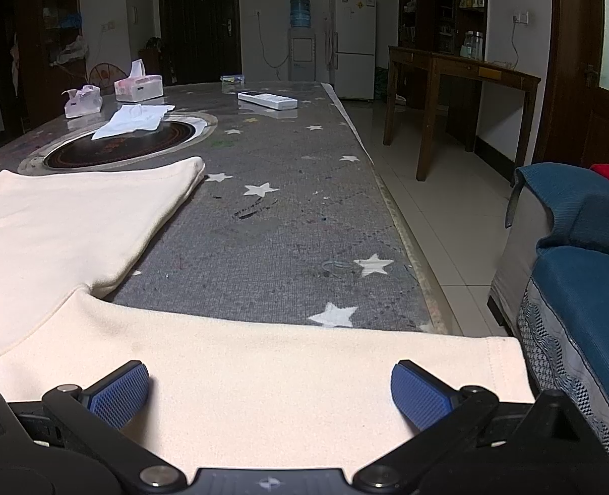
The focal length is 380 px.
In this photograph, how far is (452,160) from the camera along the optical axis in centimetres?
260.8

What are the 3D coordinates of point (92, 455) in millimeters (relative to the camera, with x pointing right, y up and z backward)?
(-39, -39, -54)

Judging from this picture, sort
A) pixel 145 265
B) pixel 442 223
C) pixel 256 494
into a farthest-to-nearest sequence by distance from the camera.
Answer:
pixel 442 223 > pixel 145 265 > pixel 256 494

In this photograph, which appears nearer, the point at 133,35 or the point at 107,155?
the point at 107,155

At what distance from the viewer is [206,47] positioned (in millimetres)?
4244

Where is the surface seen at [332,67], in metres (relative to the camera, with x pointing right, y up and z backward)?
(0.375, 2.181, -4.180)

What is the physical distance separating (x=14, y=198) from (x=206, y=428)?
1.126ft

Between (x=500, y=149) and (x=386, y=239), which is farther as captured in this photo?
(x=500, y=149)

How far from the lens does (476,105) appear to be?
2.68 m

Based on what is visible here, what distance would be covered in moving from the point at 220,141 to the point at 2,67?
4821 millimetres

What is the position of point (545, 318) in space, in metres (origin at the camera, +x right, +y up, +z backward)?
(0.612, -0.163, -0.789)

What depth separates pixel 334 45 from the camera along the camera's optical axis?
400.6 cm

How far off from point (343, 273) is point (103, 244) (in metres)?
0.16

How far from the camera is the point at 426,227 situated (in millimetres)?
1691

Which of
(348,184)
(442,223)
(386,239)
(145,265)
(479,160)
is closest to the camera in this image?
(145,265)

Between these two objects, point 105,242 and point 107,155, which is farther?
point 107,155

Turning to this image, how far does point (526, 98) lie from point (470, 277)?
4.745ft

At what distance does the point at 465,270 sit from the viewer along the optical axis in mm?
1403

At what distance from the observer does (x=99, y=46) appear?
10.925 ft

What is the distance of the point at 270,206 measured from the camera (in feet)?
0.97

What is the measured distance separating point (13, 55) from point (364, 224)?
14.184ft

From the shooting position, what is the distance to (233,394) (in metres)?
0.14

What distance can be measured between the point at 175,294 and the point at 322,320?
84mm
